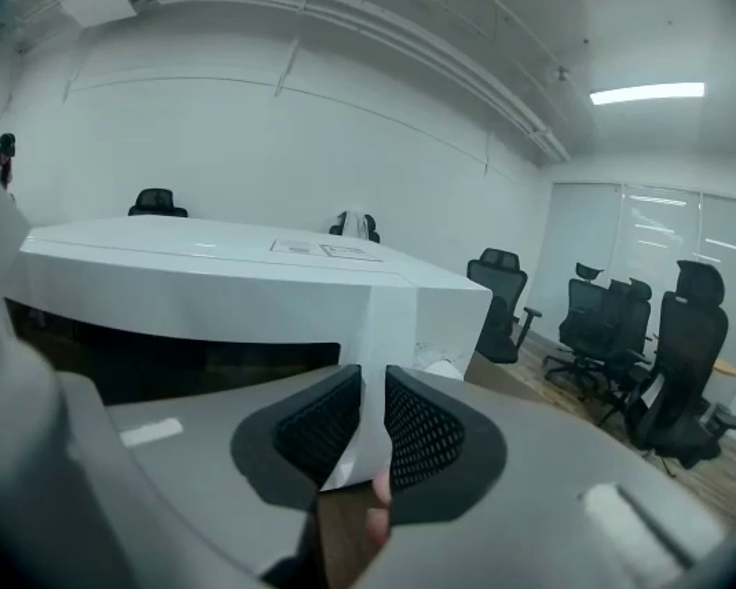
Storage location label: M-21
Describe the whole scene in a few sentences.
A gripper with two dark, mesh-patterned fingers is in the foreground, in front of a large white surface. Several black chairs with headrests stand around the room, mostly on the right near some glass panels. The walls are white, and a bright rectangular light is on the ceiling.

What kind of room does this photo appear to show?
It appears to be an office or meeting room with white walls.

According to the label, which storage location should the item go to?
The item should go to storage location M-21.

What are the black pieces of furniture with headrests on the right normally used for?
Sitting on

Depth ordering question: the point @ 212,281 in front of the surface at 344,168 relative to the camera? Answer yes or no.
Yes

